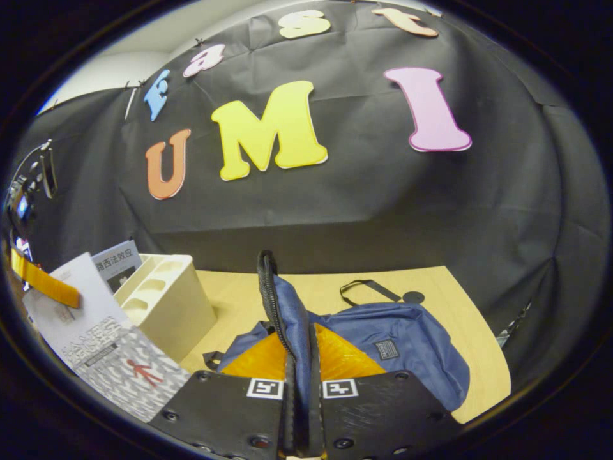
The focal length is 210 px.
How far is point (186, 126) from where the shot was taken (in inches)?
23.44

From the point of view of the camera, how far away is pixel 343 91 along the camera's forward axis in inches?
16.73

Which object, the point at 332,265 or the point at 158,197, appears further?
the point at 158,197

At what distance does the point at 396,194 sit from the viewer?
1.490ft

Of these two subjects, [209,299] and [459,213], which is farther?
[209,299]

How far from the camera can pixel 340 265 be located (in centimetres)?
57.8

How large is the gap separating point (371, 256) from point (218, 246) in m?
0.505

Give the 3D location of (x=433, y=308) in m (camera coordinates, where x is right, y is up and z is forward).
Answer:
(0.286, -0.197, 0.360)

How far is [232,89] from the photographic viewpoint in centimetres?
50.8

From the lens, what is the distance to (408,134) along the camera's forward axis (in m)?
0.392

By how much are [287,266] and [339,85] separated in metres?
0.628

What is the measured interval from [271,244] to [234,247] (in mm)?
142

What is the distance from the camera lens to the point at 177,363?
0.837ft

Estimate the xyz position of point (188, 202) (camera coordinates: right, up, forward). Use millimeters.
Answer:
(-434, 116, 660)

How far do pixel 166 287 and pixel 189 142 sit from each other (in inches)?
23.88

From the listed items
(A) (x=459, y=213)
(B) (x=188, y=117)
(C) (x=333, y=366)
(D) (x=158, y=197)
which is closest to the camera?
(C) (x=333, y=366)

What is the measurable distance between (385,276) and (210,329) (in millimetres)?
485

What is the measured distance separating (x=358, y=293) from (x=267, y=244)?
0.308 meters

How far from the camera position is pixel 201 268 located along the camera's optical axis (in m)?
0.723

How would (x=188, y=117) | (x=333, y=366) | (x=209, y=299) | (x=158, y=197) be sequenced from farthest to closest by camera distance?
(x=158, y=197), (x=188, y=117), (x=209, y=299), (x=333, y=366)

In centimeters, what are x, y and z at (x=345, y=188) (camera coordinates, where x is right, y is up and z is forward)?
(9.8, 11.7, 49.5)

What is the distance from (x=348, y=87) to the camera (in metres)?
0.418
